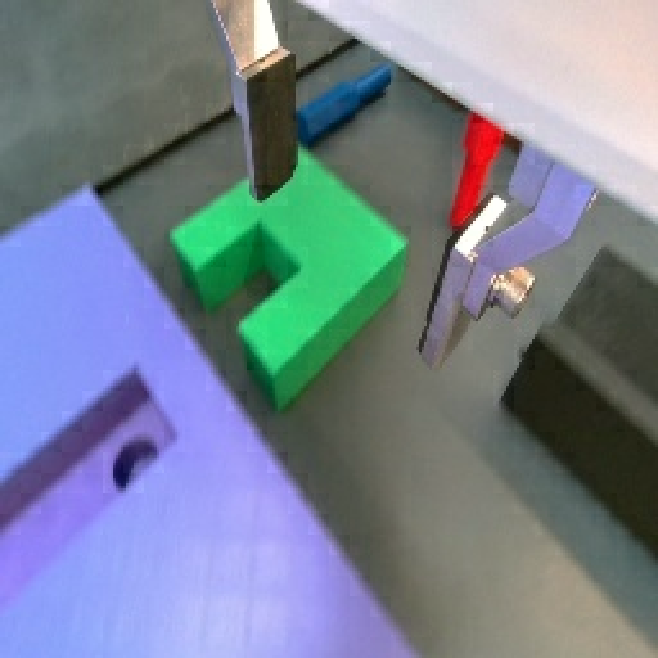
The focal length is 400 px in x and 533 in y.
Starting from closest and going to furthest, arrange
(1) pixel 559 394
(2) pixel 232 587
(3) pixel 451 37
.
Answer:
(3) pixel 451 37
(2) pixel 232 587
(1) pixel 559 394

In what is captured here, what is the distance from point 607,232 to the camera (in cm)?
28.3

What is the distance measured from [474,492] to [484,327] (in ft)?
0.264

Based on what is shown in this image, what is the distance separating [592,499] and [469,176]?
155 millimetres

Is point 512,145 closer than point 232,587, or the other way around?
point 232,587

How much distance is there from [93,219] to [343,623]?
18.7cm

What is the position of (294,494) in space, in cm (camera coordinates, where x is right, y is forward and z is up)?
(-1.0, 14.3, -4.3)

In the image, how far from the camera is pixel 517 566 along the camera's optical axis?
0.600 ft

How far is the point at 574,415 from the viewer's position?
0.186 meters

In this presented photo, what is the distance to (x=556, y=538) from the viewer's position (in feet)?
0.619

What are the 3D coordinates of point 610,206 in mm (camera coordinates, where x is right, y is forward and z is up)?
(215, 296, 70)

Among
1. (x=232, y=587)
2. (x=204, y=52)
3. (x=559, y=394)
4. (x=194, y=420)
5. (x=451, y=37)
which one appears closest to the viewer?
(x=451, y=37)

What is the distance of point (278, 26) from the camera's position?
35.5cm

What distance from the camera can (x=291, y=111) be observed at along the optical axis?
16.1cm

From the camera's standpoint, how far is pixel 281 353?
0.199 meters

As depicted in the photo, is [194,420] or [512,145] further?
[512,145]

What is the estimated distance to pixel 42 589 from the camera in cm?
12.9

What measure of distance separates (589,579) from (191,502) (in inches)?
6.95

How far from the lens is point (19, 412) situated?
0.516ft

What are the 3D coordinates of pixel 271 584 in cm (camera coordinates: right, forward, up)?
(-1.6, 12.9, -6.1)

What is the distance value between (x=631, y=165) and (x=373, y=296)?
180 mm

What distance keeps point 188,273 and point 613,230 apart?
29.2 centimetres

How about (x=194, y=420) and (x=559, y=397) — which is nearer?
(x=194, y=420)
